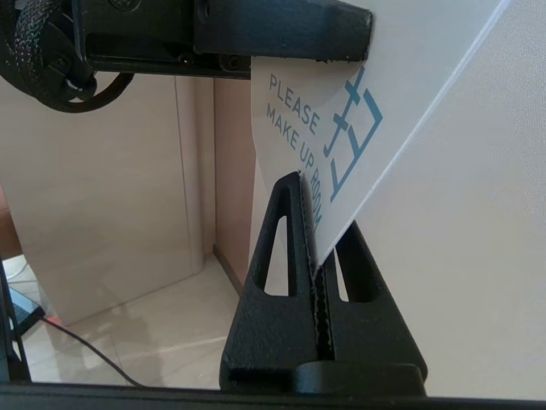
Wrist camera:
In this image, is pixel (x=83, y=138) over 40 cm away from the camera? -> yes
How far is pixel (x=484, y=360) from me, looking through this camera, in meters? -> 0.336 m from the camera.
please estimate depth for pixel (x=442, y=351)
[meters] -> It's roughly 0.380 m from the lens.
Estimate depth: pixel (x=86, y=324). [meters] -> 1.037 m or so.
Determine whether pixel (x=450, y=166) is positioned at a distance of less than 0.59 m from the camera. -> yes
